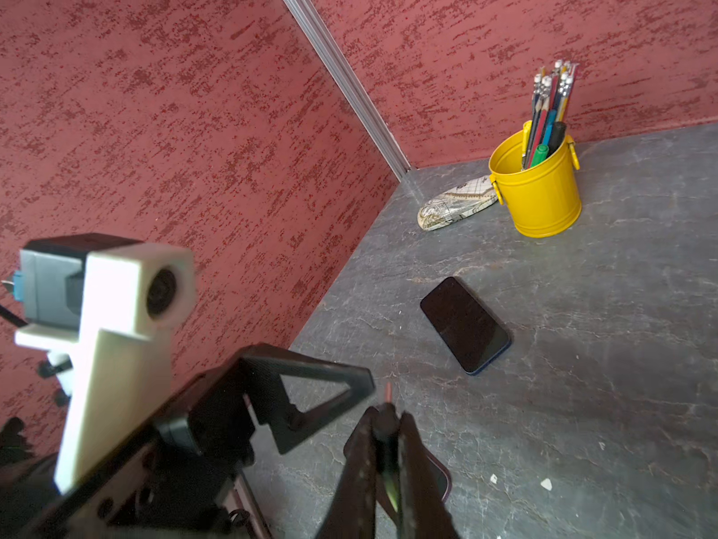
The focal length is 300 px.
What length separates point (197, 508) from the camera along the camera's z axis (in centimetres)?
14.6

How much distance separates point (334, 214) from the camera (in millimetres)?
745

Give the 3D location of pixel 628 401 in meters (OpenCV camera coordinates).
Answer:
(0.251, 0.114, 0.264)

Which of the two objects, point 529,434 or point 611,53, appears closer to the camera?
point 529,434

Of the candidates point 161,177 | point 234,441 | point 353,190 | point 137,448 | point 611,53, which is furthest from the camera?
point 353,190

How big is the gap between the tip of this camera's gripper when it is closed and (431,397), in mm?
326

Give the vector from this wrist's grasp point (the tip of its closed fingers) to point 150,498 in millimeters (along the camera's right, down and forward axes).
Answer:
(-93, 39, 37)

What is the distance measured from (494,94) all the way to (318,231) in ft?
1.474

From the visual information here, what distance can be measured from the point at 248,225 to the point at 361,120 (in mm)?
371

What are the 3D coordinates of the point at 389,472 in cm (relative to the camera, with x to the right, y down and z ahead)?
(0.9, 5.2, 8.3)

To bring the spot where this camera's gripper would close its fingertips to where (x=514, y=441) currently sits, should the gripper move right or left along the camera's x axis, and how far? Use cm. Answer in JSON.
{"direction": "right", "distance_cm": 15.5}

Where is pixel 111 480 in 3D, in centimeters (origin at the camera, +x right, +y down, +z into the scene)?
(-9.0, 7.2, 12.0)

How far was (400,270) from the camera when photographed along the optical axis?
58.2 cm

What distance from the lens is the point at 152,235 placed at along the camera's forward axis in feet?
1.784

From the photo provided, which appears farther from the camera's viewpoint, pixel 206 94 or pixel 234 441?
pixel 206 94

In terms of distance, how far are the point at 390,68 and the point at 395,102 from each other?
75 millimetres

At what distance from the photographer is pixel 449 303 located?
1.471 feet

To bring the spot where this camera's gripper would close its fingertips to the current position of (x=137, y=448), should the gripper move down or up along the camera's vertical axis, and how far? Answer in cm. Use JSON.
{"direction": "down", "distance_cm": 2.0}

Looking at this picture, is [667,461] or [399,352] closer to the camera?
[667,461]

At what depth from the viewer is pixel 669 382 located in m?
0.253

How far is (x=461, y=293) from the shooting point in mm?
445

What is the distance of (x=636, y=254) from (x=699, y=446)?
0.190m

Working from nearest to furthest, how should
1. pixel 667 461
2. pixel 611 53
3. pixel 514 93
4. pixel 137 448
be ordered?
pixel 137 448
pixel 667 461
pixel 611 53
pixel 514 93

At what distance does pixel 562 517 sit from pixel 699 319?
214mm

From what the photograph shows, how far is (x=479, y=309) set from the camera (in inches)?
16.17

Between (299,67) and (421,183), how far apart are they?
35.5 centimetres

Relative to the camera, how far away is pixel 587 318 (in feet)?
1.066
